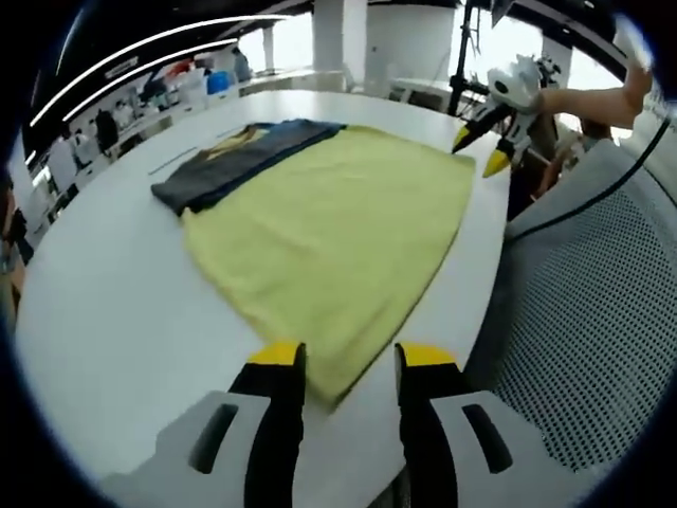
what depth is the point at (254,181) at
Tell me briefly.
Looks like 249 mm.
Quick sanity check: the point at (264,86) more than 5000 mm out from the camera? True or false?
False.
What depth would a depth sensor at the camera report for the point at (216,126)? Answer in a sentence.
The depth is 479 mm.
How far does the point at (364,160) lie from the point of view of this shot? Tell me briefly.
285 mm from the camera.
